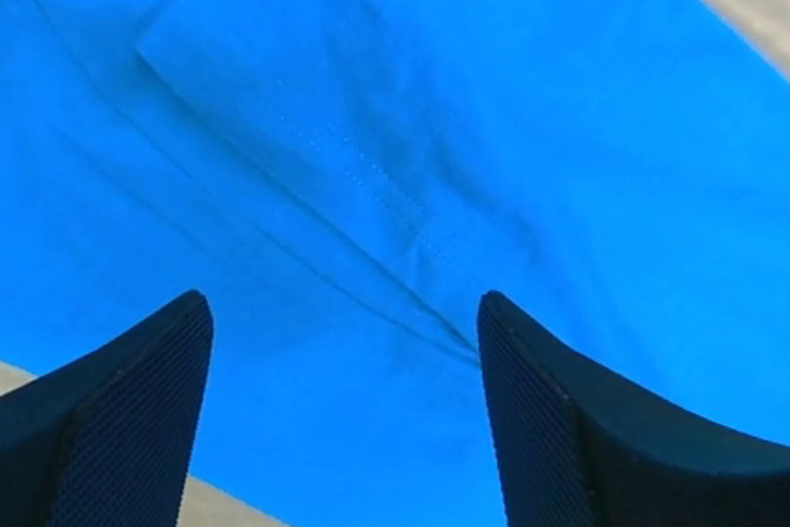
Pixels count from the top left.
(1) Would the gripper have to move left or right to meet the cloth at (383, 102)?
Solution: right
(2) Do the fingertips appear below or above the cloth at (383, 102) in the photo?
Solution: below
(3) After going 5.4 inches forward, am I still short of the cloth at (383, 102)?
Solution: no
